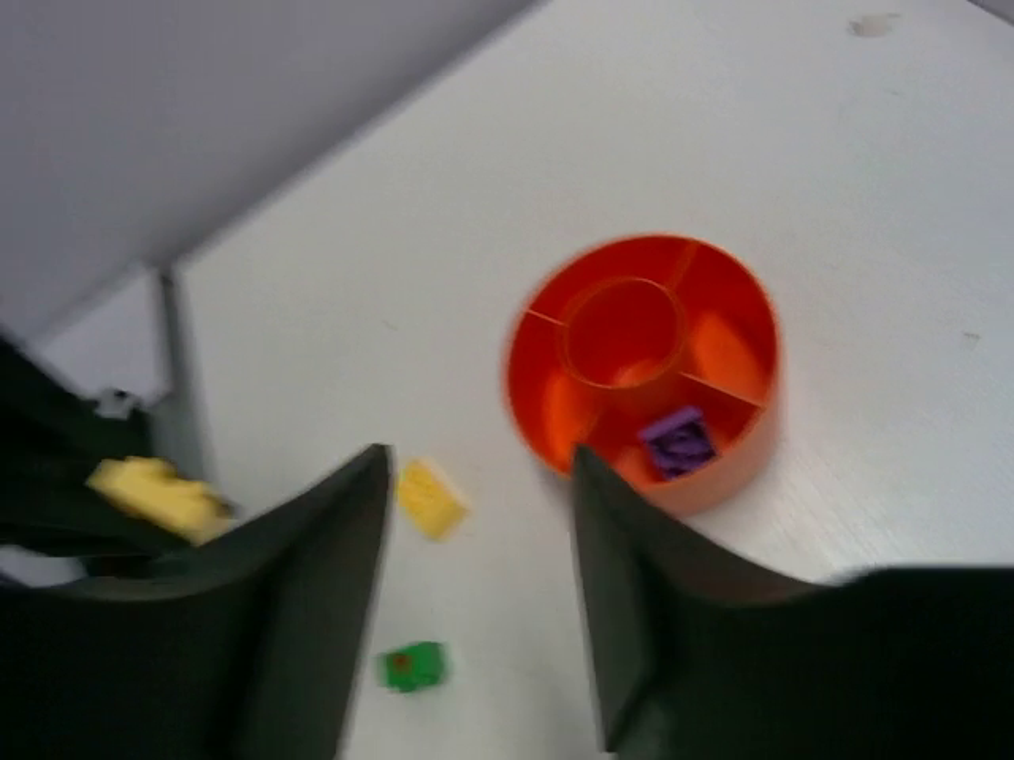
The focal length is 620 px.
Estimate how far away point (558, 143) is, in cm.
54.0
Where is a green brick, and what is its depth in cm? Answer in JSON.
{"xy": [417, 665], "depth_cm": 37.6}
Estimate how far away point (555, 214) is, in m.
0.510
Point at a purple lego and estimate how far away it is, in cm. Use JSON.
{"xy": [677, 442], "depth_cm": 32.0}
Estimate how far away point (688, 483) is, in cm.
29.6
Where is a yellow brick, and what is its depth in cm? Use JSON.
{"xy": [431, 502], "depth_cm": 43.2}
